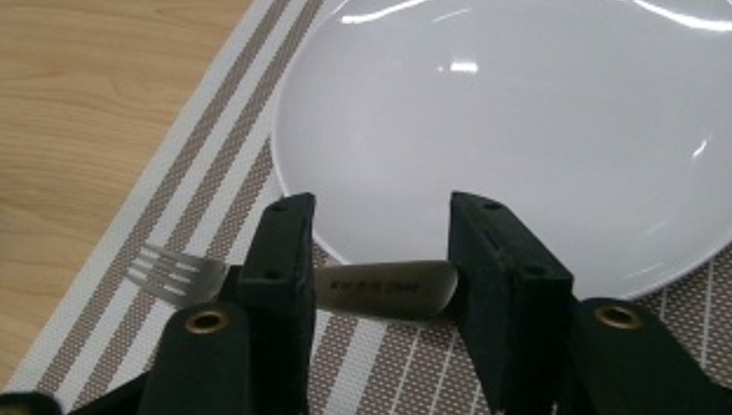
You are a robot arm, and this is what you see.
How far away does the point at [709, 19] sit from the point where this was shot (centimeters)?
21.8 cm
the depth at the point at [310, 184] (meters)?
0.218 m
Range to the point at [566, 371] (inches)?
3.0 in
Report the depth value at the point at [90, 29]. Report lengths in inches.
13.2 in
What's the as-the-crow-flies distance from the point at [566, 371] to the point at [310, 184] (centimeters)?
15.6 cm
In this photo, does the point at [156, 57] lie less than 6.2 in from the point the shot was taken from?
no
